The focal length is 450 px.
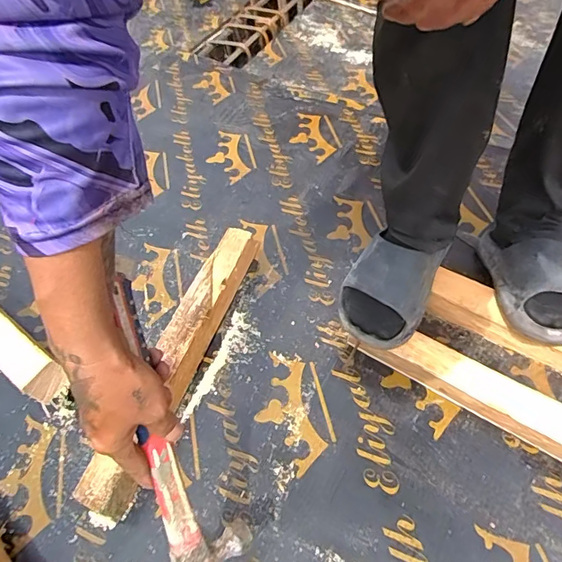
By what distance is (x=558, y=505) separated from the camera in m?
0.500

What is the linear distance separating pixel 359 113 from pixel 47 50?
33.20 inches

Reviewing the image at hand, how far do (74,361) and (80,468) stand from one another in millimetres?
389

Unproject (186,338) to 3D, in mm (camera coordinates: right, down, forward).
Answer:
(-131, 80, 616)

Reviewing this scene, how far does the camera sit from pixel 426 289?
59.1 centimetres

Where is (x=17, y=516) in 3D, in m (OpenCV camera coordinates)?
(-0.337, 0.301, 0.569)

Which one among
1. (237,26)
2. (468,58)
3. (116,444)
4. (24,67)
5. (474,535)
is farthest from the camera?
(237,26)

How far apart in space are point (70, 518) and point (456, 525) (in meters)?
0.467

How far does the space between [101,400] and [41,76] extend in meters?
0.200

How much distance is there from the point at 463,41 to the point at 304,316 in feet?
1.368

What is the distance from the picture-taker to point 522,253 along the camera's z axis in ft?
1.929

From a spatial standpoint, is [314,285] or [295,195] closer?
[314,285]

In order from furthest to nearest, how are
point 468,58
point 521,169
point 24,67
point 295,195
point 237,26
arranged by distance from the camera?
point 237,26
point 295,195
point 521,169
point 468,58
point 24,67

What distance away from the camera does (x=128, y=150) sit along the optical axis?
27.3 centimetres

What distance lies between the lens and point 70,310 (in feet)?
0.894

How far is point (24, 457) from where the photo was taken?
61.4 cm

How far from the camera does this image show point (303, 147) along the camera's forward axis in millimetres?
911

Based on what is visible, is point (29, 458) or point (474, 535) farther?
point (29, 458)

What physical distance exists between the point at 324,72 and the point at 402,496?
3.283ft

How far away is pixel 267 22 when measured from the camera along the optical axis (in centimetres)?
134.8

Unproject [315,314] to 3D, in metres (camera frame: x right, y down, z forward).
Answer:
(0.053, 0.051, 0.687)

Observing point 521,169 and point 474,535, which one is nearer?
point 474,535

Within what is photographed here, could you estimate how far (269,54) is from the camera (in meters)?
1.233
